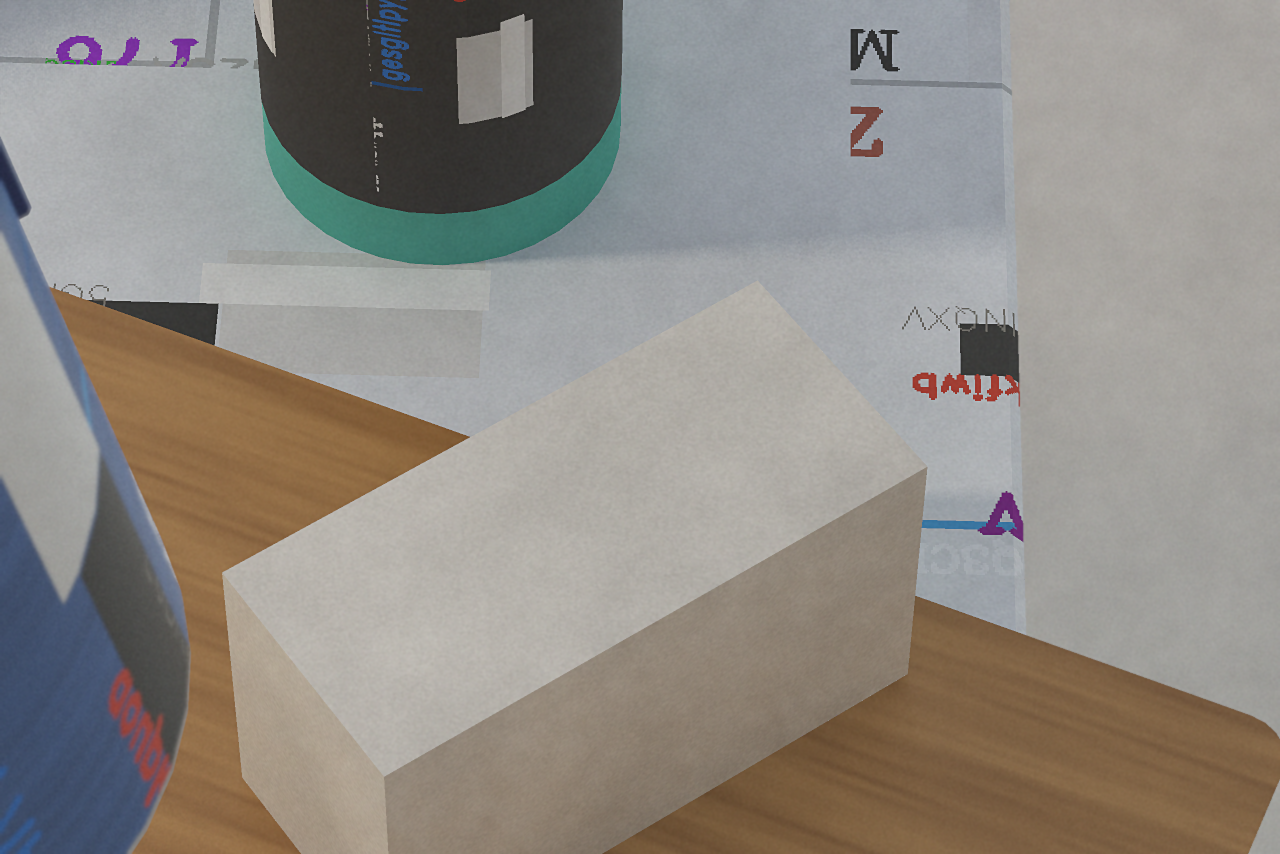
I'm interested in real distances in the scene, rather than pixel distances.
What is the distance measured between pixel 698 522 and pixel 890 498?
0.033 metres

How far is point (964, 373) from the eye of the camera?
900 mm

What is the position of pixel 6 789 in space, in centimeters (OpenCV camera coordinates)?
(-5.6, 3.2, 43.4)

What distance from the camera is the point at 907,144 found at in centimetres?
93.3

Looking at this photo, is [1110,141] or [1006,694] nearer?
[1006,694]

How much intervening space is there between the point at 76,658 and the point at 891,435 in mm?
390

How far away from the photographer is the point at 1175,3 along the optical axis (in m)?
2.020

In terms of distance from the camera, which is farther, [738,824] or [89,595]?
[738,824]

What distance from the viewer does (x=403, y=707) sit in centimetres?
78.1

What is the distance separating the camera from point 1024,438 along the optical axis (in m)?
1.884

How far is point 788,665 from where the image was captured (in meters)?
0.830

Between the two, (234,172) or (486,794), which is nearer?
(486,794)

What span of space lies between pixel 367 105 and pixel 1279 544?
102.1 cm

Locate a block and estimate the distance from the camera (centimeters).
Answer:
(584,604), 79.3 centimeters

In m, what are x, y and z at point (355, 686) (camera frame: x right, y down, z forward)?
(-0.045, 0.041, 0.783)

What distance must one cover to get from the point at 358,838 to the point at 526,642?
4.5 cm

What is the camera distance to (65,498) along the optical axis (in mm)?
427

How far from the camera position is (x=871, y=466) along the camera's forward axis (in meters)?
0.811
